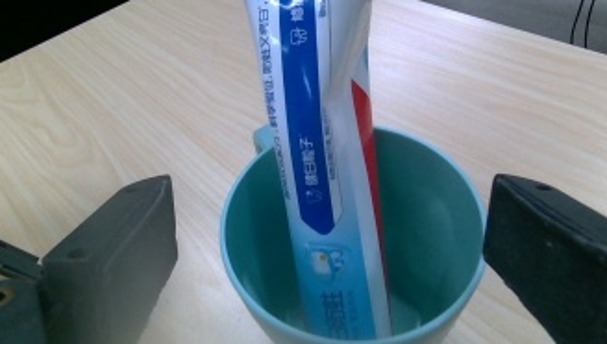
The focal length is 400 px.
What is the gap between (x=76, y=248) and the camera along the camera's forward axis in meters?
0.065

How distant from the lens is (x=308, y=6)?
108 millimetres

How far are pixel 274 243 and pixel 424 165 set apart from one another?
0.236ft

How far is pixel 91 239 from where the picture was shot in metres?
0.068

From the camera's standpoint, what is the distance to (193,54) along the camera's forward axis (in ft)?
1.313

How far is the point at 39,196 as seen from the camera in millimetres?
293

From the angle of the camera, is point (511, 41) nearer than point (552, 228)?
No

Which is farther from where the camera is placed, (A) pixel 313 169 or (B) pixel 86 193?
(B) pixel 86 193

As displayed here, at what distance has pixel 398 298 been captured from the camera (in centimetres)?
20.6

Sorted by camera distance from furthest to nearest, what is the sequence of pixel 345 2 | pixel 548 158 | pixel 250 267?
1. pixel 548 158
2. pixel 250 267
3. pixel 345 2

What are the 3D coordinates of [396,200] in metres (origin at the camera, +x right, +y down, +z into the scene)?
(0.040, 0.012, 0.174)

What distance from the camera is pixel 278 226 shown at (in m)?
0.176

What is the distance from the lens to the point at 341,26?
0.111 m

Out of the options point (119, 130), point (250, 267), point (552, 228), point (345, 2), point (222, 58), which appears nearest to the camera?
point (552, 228)

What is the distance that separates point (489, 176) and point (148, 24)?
0.395 m

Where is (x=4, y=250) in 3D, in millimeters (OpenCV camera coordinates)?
(-165, 43, 215)

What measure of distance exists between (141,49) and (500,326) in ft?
1.332

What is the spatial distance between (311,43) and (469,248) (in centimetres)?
8.6

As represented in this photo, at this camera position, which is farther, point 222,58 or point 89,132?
point 222,58

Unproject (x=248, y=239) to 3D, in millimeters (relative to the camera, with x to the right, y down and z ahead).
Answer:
(-22, 27, 158)

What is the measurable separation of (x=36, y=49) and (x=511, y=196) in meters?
0.525

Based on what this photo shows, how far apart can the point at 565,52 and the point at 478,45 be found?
6.8 cm

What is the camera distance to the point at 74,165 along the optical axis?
12.26 inches
